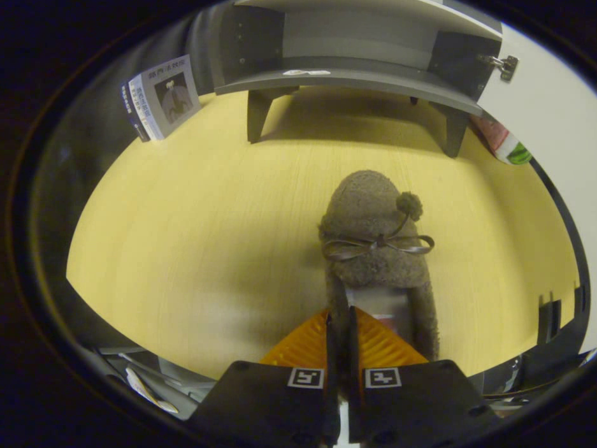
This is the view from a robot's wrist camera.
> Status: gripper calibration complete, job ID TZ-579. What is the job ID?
The job ID is TZ-579.
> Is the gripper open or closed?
The gripper looks closed or nearly closed, with its fingers close together.
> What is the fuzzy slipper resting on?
The fuzzy slipper is resting on the pale yellow wood-grain surface.
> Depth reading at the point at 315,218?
21.6 centimeters
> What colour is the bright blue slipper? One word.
Brown
